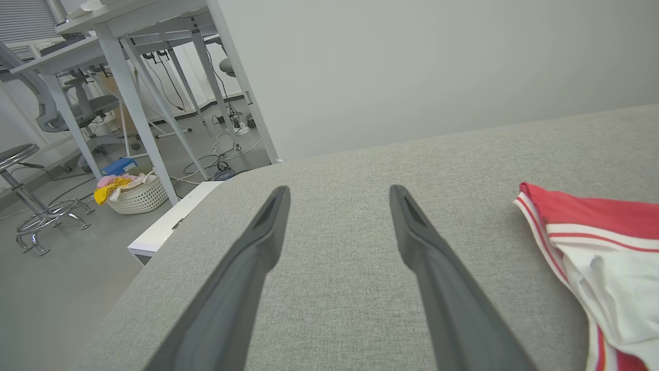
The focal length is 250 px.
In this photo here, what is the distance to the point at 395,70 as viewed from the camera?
1.917 feet

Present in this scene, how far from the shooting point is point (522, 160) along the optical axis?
0.989 feet

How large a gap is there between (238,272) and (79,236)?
179.0 centimetres

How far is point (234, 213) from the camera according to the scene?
14.75 inches

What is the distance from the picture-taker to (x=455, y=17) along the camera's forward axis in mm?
508

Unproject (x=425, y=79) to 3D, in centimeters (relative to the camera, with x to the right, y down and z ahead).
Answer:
(22.5, -23.2, 58.4)

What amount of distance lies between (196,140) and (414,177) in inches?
86.24

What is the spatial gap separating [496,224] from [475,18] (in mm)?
482

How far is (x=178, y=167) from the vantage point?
5.494 feet

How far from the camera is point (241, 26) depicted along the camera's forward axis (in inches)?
22.67

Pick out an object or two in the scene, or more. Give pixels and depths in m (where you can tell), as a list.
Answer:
- chrome stool [23, 155]
- garment [592, 221]: 0.187 m

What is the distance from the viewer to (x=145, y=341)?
0.762 feet

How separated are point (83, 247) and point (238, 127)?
1.22 metres

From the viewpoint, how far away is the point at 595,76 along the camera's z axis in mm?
526

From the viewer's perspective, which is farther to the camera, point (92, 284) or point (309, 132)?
point (92, 284)

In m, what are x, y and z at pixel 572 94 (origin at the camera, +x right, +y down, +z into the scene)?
(0.562, -0.192, 0.553)

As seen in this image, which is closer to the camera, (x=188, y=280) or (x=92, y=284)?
(x=188, y=280)

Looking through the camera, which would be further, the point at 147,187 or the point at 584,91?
the point at 147,187
